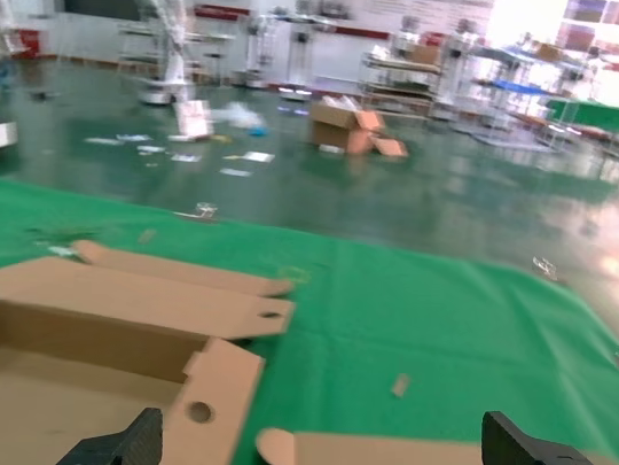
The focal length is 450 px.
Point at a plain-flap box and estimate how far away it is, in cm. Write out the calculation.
Position in the image: (99, 255)
Endpoints: (75, 250), (290, 292)
Size in pixels = sqrt((290 - 75)^2 + (292 - 250)^2) = 219 px
Real size: about 29.8 cm
Depth = focal length * real size / size in pixels = 450 * 29.8 / 219 = 61.2 cm
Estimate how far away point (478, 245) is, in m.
2.674
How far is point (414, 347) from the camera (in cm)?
52.2
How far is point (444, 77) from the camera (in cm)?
532.3
